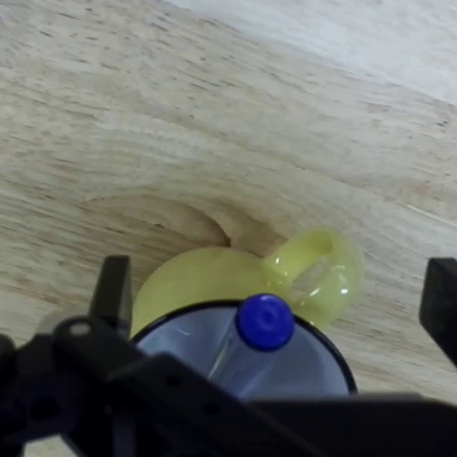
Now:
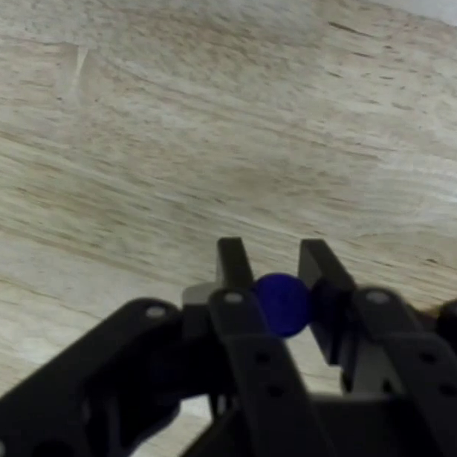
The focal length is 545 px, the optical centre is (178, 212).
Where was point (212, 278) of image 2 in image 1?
out of view
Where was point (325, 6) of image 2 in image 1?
out of view
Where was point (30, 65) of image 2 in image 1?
out of view
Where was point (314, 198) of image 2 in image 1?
[42, 160]
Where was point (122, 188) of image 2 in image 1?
out of view
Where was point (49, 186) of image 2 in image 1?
out of view
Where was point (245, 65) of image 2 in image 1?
out of view
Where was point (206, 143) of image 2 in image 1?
out of view
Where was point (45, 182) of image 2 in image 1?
out of view
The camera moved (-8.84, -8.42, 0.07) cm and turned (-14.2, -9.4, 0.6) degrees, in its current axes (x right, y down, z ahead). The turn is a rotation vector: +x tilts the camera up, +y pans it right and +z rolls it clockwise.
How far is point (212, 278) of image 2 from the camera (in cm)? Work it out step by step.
Same point in image 1: out of view, so can't triangulate
Estimated depth ≈ 28.9 cm
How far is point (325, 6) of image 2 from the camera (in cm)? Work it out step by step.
Same point in image 1: out of view, so can't triangulate
Estimated depth ≈ 21.8 cm
